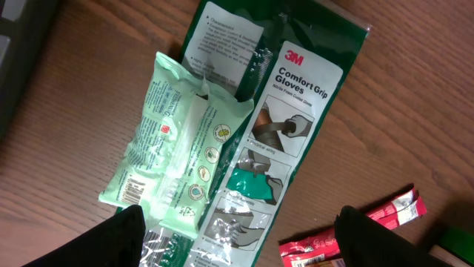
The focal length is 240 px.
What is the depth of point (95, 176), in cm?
20.9
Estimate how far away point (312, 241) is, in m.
0.232
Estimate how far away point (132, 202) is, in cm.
18.6
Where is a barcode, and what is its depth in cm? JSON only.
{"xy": [134, 189], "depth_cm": 18.2}
